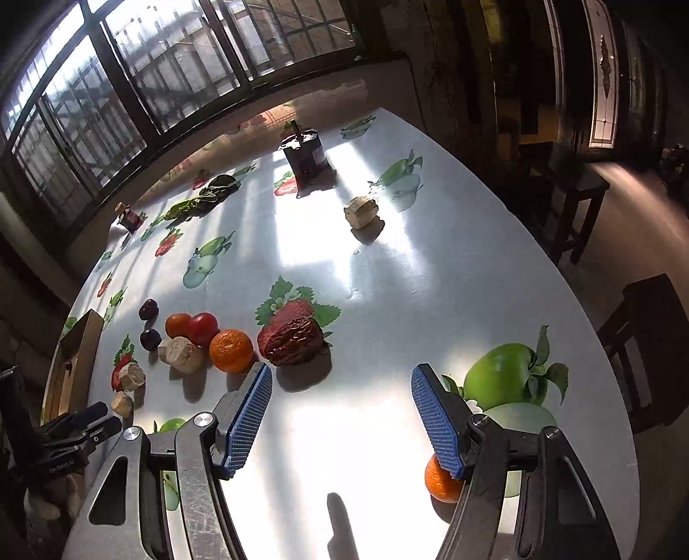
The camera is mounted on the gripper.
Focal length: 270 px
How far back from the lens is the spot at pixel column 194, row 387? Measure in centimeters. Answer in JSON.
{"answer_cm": 20.5}
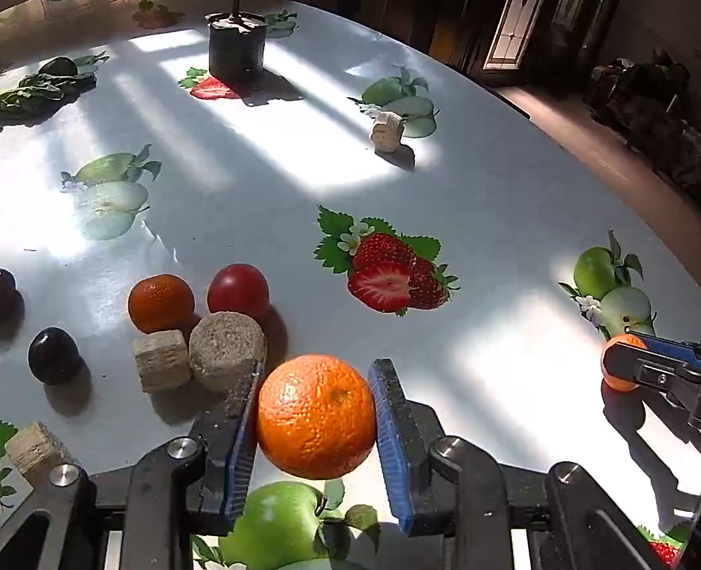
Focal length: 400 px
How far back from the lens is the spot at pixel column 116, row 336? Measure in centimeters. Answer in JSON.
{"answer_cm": 17.2}
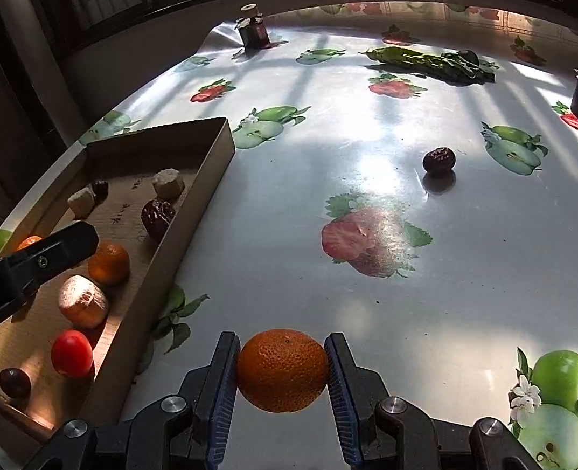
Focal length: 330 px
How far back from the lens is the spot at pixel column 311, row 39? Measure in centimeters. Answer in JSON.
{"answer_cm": 59.4}
